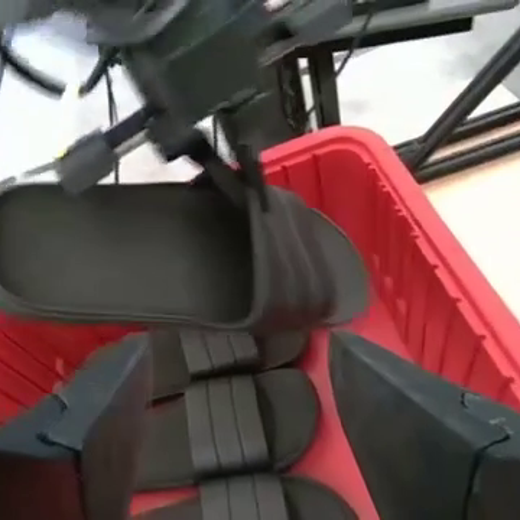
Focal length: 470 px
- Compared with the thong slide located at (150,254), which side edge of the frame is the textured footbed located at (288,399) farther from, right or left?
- left
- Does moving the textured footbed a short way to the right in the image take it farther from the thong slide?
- yes
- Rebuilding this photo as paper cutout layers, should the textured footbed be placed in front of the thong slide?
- no
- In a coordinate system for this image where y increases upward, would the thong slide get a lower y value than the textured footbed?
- no
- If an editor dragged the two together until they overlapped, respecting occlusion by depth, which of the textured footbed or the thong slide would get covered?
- the textured footbed
